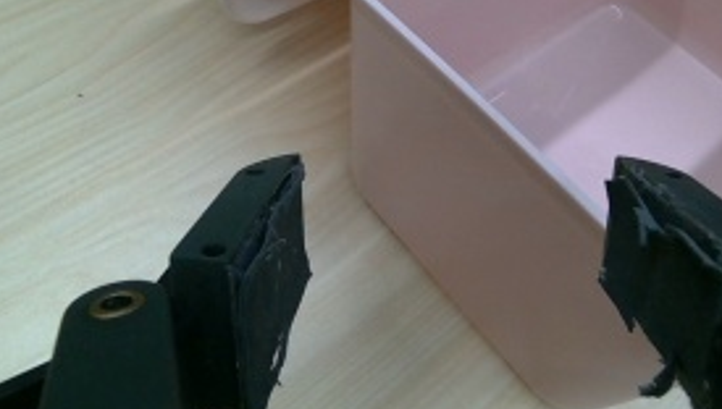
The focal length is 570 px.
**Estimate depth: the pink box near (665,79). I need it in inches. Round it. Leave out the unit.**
12

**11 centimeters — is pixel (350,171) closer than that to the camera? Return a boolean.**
false

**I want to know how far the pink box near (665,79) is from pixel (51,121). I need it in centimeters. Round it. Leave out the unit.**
32

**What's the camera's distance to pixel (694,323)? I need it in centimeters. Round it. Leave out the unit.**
7

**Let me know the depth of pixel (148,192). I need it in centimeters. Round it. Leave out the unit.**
26

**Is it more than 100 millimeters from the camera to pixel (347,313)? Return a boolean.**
true

